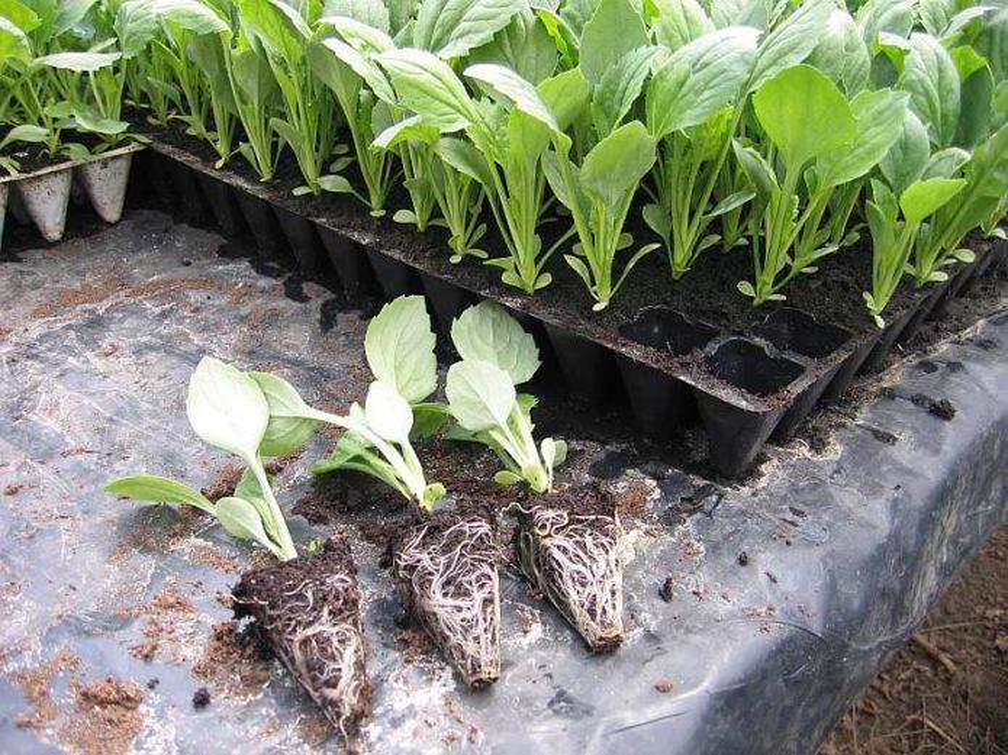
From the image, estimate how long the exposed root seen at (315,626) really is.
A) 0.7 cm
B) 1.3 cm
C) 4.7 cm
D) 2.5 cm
C
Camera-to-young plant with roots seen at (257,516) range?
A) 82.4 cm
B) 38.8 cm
B
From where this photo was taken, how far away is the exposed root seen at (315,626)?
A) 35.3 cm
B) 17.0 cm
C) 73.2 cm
A
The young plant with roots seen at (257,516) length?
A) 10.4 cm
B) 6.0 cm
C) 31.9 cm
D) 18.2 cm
A
